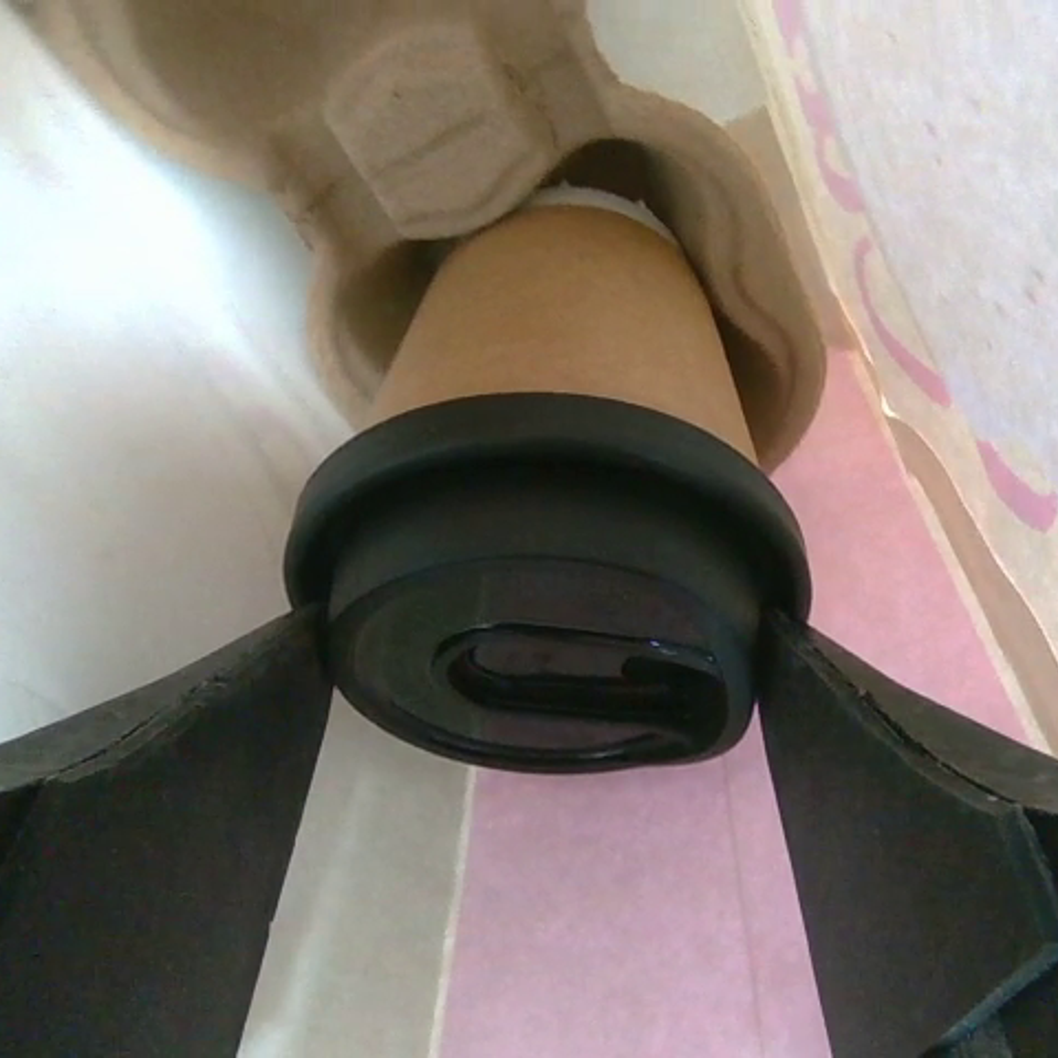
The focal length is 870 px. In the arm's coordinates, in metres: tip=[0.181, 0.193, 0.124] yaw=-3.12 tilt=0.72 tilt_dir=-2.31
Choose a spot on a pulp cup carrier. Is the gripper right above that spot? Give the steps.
Pulp cup carrier: pixel (428, 115)
Going straight down, the gripper lands at: (539, 631)
Gap right in the image ≈ 0.010 m (measured in the arm's xy plane; from this camera angle, the point appears left of the landing spot)
Gap up in the image ≈ 0.085 m
Image right, in the arm's axes = (cos(yaw), sin(yaw)) = (cos(-3.12), sin(-3.12)) = (-1.000, -0.022)
Image up, in the arm's axes = (-sin(yaw), cos(yaw)) = (0.022, -1.000)
Move = gap right × image right + gap up × image up = 0.010 × (-1.000, -0.022) + 0.085 × (0.022, -1.000) = (-0.008, -0.085) m
Target = tip + move = (0.181, 0.193) + (-0.008, -0.085) = (0.173, 0.108) m
Length of the move = √((-0.008)² + (-0.085)²) = 0.085 m
Lined up (within 0.02 m)? 0.085 ≥ 0.02, so no
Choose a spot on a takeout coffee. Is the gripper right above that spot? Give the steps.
Takeout coffee: pixel (565, 309)
Going straight down, the gripper lands at: (539, 631)
Gap right in the image ≈ 0.014 m
Gap up in the image ≈ 0.052 m
Image right, in the arm's axes = (cos(yaw), sin(yaw)) = (cos(-3.12), sin(-3.12)) = (-1.000, -0.022)
Image up, in the arm's axes = (-sin(yaw), cos(yaw)) = (0.022, -1.000)
Move = gap right × image right + gap up × image up = 0.014 × (-1.000, -0.022) + 0.052 × (0.022, -1.000) = (-0.013, -0.052) m
Target = tip + move = (0.181, 0.193) + (-0.013, -0.052) = (0.168, 0.141) m
Length of the move = √((-0.013)² + (-0.052)²) = 0.054 m
Lined up (within 0.02 m)? 0.054 ≥ 0.02, so no
